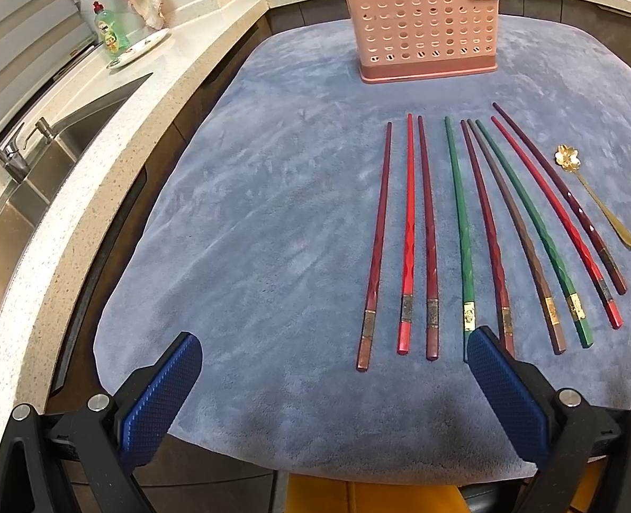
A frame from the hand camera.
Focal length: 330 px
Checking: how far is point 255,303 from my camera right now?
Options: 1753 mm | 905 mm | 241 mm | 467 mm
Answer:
241 mm
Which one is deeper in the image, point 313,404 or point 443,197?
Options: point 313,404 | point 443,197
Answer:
point 443,197
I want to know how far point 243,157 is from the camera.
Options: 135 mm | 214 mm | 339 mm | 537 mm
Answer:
339 mm
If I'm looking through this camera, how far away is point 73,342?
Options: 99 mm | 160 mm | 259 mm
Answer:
259 mm
